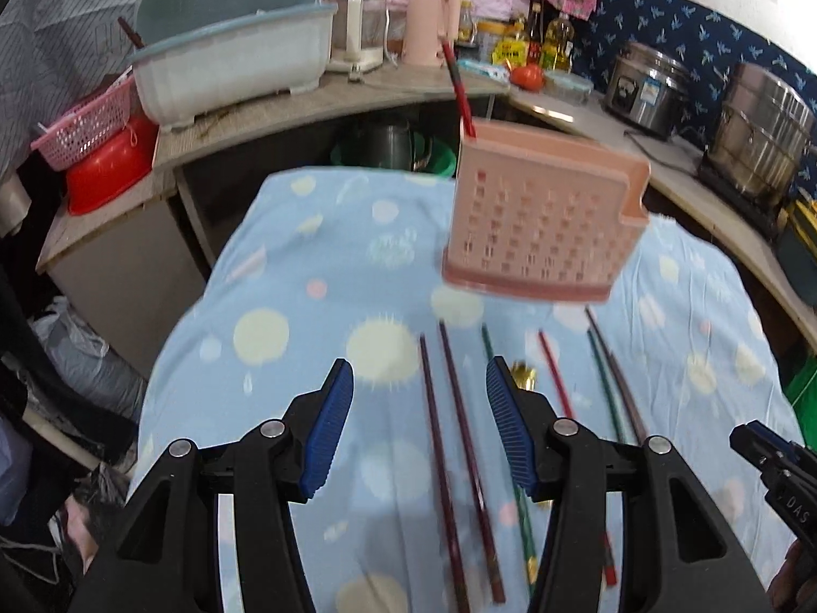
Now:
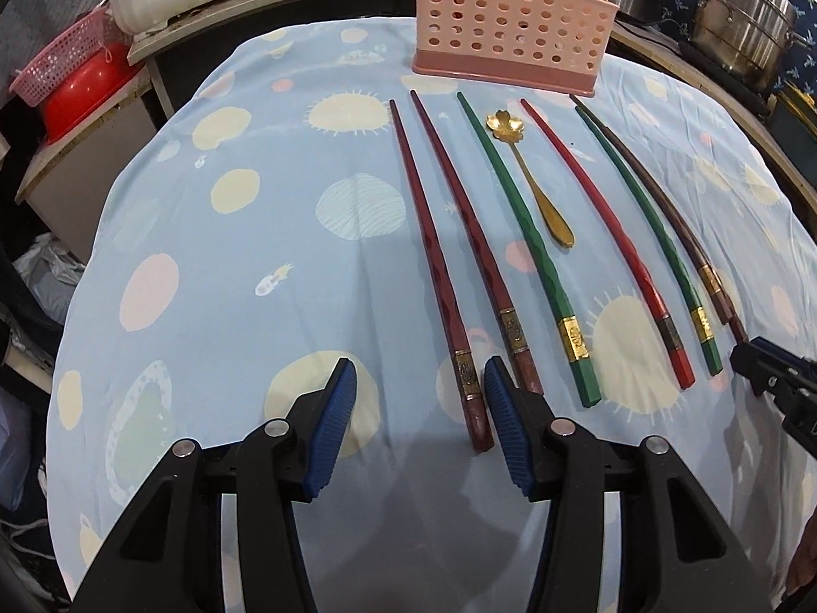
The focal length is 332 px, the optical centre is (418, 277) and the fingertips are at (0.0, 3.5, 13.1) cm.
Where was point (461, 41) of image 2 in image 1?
[493, 260]
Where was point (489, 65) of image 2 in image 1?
[516, 284]
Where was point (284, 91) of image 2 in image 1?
[319, 297]
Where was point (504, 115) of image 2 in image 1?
[521, 369]
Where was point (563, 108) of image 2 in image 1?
[575, 333]
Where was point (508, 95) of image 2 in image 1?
[528, 322]
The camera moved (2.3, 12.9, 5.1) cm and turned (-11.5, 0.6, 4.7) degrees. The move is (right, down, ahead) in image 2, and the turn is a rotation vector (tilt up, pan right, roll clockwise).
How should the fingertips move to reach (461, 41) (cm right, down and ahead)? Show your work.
Match in image 1: (493, 260)
Lens distortion: too large to triangulate
Estimated depth: about 23.7 cm
Right of the camera: about 3.8 cm
Down from the camera: about -20.9 cm
Offset = (right, down, depth) - fingertips = (3.8, -20.9, 23.7) - (0.0, 3.5, 13.1) = (3.8, -24.4, 10.6) cm
Between the fingers? no
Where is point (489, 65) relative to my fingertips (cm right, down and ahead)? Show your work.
Match in image 1: (516, 284)
Lens distortion: too large to triangulate
Estimated depth: about 25.2 cm
Right of the camera: about 6.5 cm
Down from the camera: about -19.3 cm
Offset = (right, down, depth) - fingertips = (6.5, -19.3, 25.2) - (0.0, 3.5, 13.1) = (6.5, -22.8, 12.1) cm
Between the fingers? no
